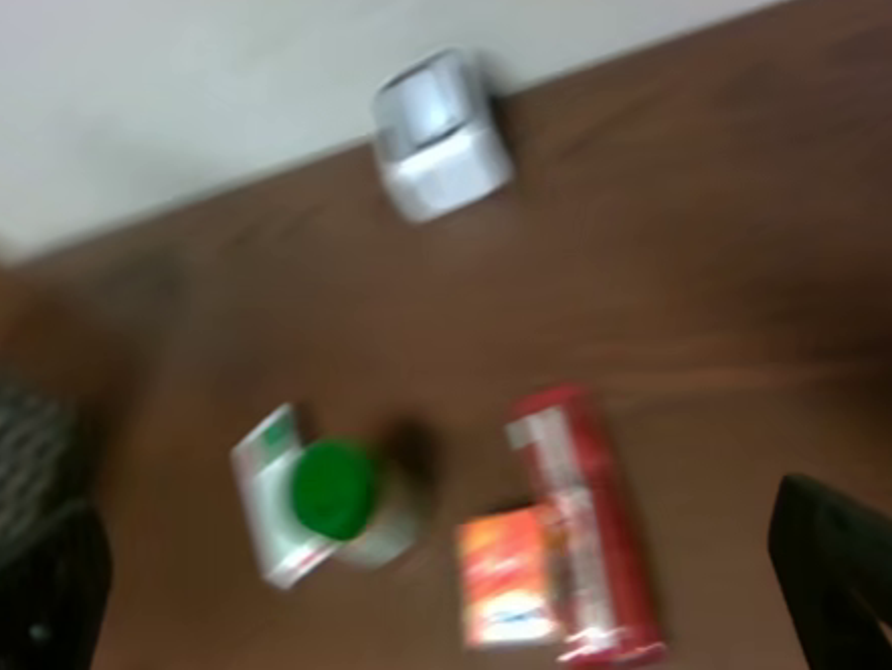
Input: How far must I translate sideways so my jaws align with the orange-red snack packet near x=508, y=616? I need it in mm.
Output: right by 47
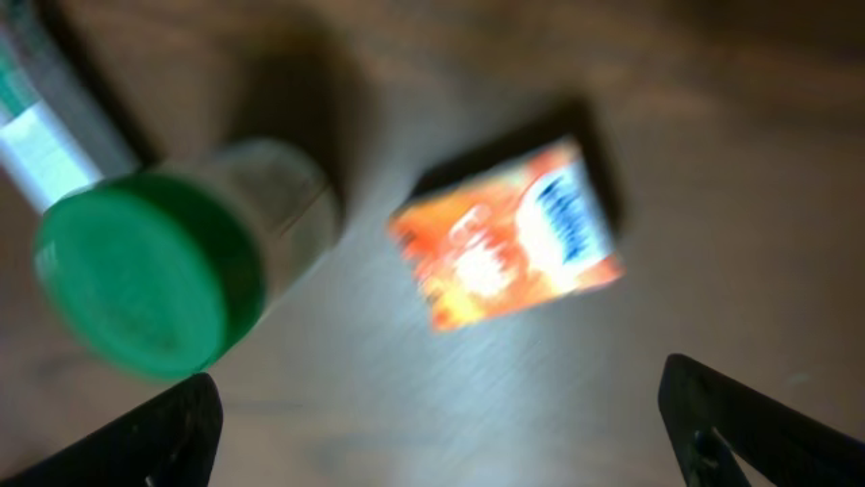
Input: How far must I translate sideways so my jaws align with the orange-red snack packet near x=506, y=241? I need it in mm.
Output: right by 28
